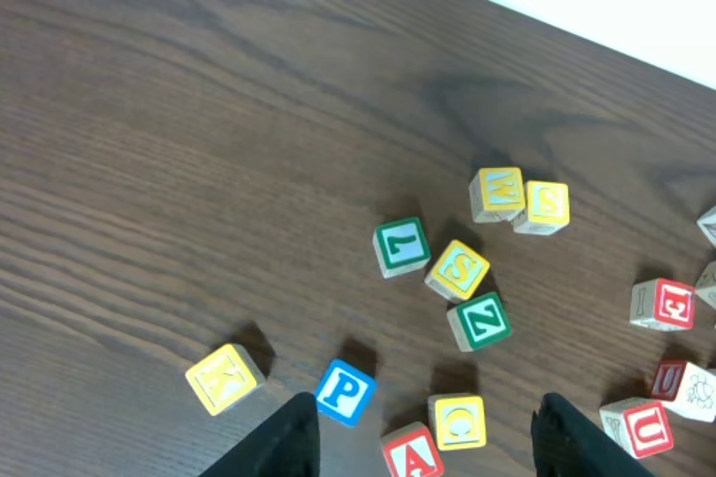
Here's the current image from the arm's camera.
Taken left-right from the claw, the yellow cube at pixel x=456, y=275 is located 2.1 cm to the right.
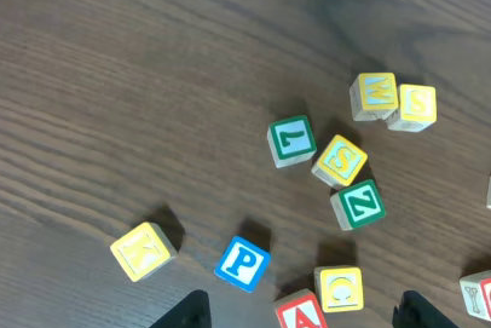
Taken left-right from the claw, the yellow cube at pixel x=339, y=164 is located 2.9 cm to the right.
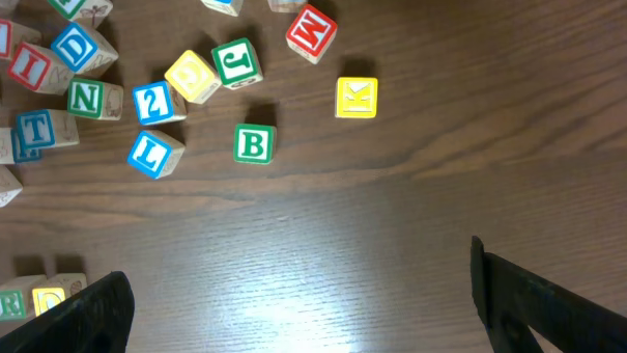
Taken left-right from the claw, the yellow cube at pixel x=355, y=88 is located 4.8 cm to the right.
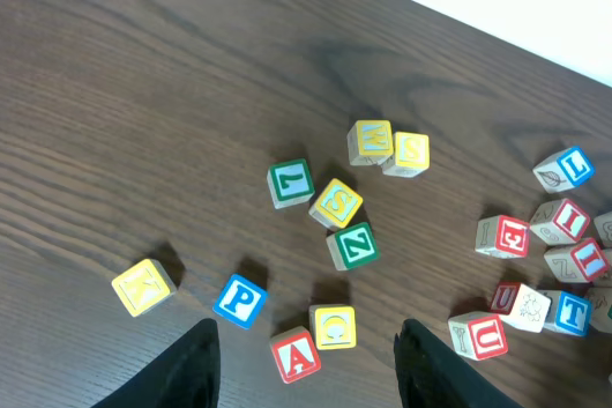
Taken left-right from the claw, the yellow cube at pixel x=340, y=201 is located 2.7 cm to the right.
